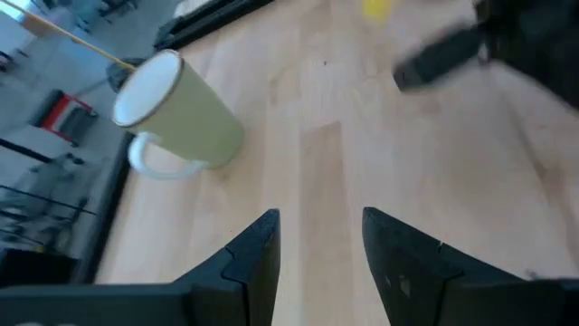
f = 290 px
What is the distance between the spot at (120, 30) and the spot at (26, 162), measured point to point?
A) 188.9 cm
B) 326.4 cm
=> A
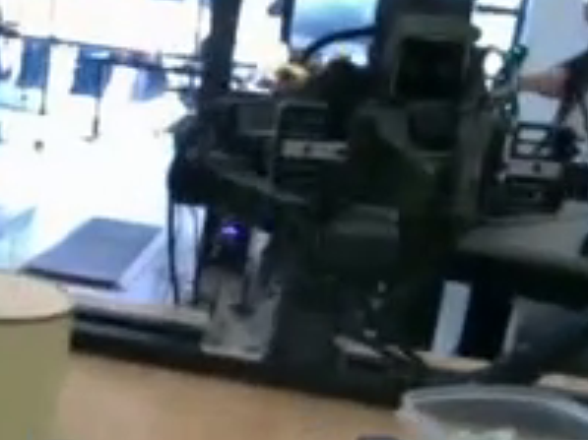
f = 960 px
What is the distance between the spot at (1, 155) and the spot at (400, 25), measured point to point?
A) 489.6 cm
B) 821.2 cm
=> A
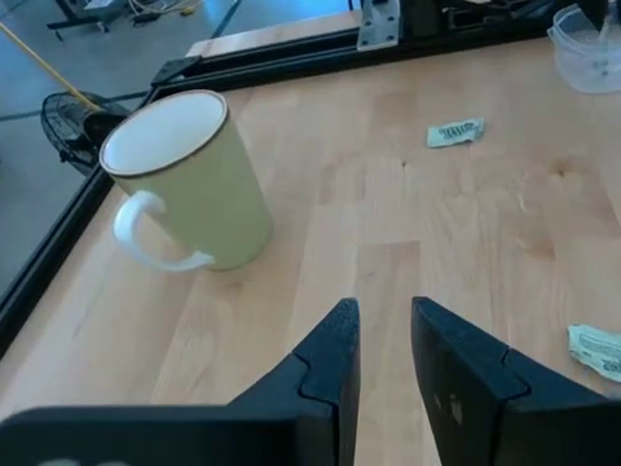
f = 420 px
What is the distance between the spot at (18, 244) and the spot at (566, 366), measured point to point?
A) 142.3 cm
B) 86.1 cm
C) 235.0 cm
=> C
